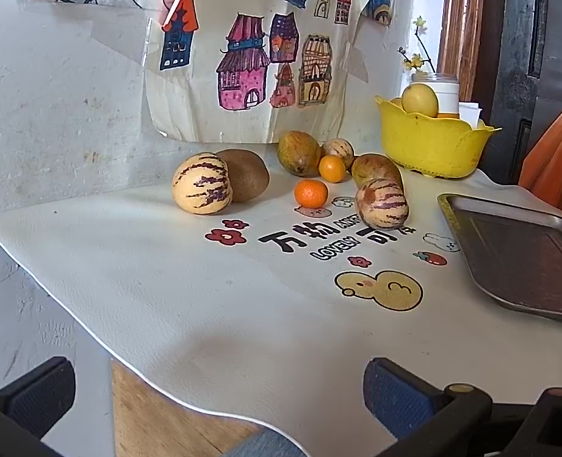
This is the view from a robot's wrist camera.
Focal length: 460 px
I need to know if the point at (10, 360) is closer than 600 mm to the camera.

yes

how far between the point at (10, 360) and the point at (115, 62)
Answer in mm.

The direct distance between the point at (10, 360) and the point at (115, 62) works out to 298 mm.

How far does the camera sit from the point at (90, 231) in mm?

The z-distance from the camera to the point at (90, 231) is 316 mm.

